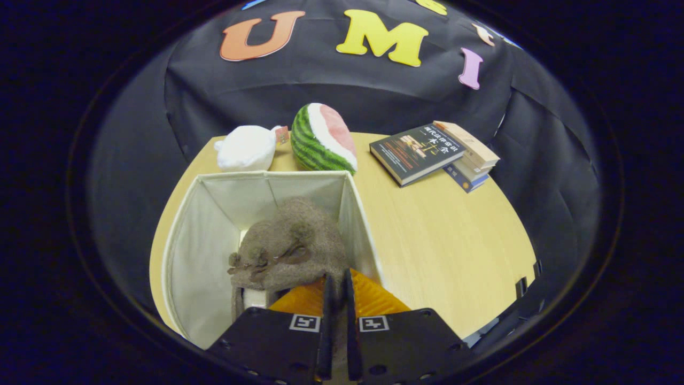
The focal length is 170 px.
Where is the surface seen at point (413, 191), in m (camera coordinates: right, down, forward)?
(0.176, -0.011, 0.435)

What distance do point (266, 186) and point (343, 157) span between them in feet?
0.585

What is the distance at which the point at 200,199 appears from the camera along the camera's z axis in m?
0.158

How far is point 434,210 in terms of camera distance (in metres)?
0.391

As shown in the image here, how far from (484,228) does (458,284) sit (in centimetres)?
23.2

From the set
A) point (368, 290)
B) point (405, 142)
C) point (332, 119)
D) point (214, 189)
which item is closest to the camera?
point (368, 290)

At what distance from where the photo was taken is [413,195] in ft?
1.385

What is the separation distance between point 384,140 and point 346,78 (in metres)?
0.327

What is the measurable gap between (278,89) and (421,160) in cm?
57.1

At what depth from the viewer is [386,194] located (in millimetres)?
409

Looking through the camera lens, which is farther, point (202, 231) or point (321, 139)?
point (321, 139)

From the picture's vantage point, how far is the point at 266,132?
36.1 cm

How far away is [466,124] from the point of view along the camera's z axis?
70.1 centimetres

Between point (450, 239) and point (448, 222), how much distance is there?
2.29 inches

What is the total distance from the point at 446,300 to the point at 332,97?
76.8 cm

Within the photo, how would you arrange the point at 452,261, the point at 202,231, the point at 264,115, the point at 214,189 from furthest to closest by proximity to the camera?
the point at 264,115
the point at 452,261
the point at 214,189
the point at 202,231

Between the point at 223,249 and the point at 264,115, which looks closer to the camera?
the point at 223,249

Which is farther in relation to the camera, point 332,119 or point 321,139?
point 332,119

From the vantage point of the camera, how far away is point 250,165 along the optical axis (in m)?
0.322

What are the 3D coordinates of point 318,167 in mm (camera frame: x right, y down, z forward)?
(-57, -63, 333)

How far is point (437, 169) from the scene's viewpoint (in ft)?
1.428

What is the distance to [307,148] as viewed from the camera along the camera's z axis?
1.060ft

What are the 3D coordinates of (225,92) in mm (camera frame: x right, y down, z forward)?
(-472, -458, 413)
